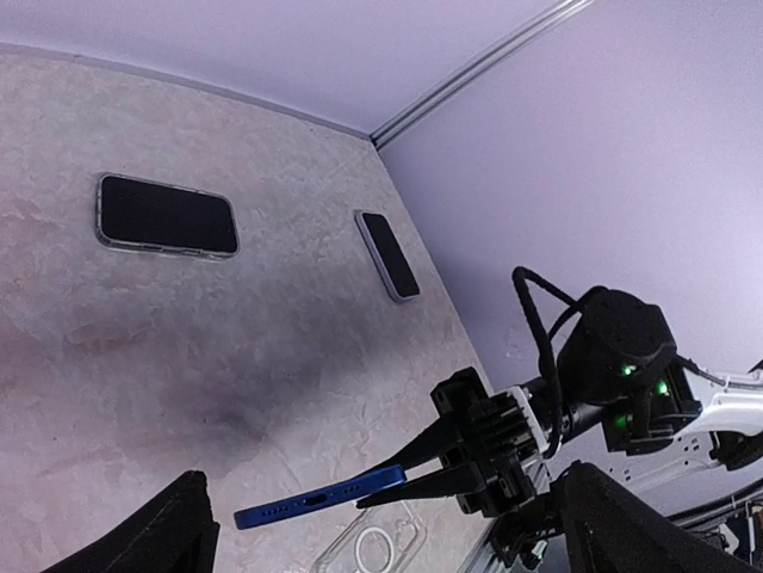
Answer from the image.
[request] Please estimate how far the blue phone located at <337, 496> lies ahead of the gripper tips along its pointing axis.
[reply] 0.07 m
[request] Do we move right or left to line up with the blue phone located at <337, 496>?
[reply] Left
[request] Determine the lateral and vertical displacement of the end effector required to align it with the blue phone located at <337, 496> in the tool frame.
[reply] Left 0.02 m, then down 0.10 m
